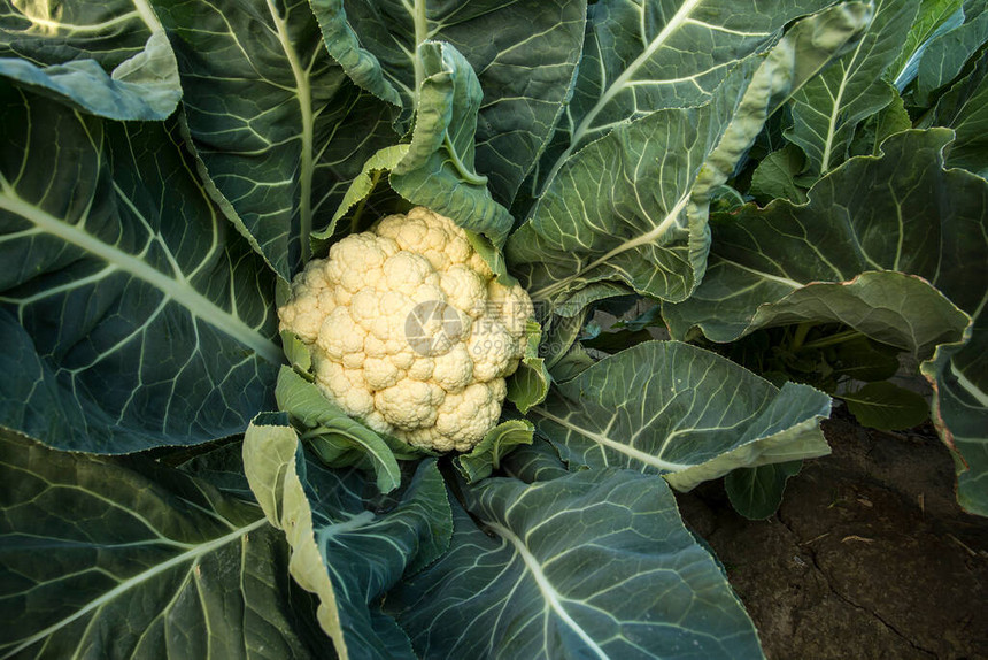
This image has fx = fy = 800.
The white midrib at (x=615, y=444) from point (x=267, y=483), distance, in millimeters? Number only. 244
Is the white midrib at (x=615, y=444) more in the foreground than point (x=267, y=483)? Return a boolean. false
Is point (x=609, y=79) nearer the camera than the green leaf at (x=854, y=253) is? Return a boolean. false
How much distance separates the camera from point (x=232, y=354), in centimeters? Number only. 53.5
